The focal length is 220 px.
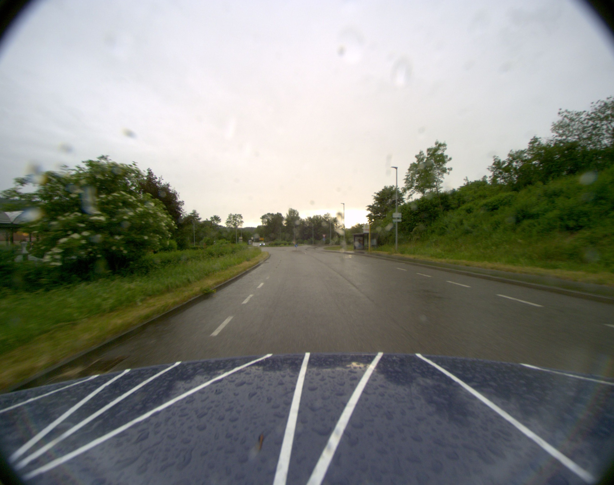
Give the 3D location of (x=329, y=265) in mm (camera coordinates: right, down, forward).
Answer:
(1447, 1415, 14770)

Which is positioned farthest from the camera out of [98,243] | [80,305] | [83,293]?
[98,243]

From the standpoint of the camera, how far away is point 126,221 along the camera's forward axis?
646 centimetres

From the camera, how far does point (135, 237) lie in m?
7.27

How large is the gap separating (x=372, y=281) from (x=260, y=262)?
37.4 feet

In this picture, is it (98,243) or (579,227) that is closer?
(98,243)

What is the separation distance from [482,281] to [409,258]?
8.67m

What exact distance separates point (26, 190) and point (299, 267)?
38.1 feet

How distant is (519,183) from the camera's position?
19784 mm

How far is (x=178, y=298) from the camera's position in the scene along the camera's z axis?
6.13m

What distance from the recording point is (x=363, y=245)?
1256 inches

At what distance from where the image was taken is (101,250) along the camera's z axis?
7.22m

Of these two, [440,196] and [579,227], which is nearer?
[579,227]

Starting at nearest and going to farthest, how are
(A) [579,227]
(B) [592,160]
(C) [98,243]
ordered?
(C) [98,243] → (A) [579,227] → (B) [592,160]

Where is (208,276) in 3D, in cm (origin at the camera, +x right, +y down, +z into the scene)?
(-445, 141, 964)

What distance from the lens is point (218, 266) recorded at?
11337 millimetres

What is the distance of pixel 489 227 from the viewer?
1339 cm

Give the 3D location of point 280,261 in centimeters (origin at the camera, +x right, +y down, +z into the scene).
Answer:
(-262, 152, 2010)

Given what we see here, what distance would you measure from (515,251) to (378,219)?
76.3ft

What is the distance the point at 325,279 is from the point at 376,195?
111ft

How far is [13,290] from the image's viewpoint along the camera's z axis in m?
5.19

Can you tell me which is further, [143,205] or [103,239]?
[143,205]

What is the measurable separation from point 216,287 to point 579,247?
44.1 feet
